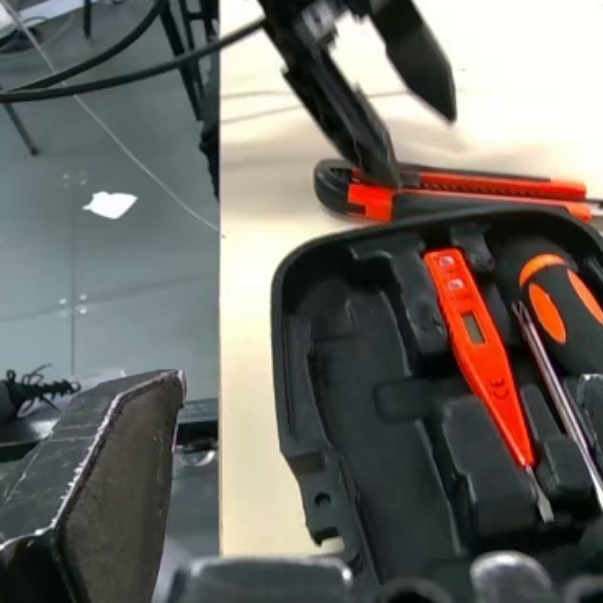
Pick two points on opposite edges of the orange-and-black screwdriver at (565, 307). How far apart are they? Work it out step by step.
True size: about 2.3 cm
Opposite edges: (537, 325), (590, 292)
Apparent size = sqrt((590 - 537)^2 + (325 - 292)^2) = 62 px
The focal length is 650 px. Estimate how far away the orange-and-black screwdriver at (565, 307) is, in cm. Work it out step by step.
Distance = focal length * true size / apparent size = 650 * 2.3 / 62 = 24.1 cm
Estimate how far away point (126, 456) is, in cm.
7.4
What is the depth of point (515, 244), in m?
0.280
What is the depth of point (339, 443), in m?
0.232
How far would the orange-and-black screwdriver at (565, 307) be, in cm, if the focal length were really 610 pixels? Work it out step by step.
Distance = focal length * true size / apparent size = 610 * 2.3 / 62 = 22.6 cm
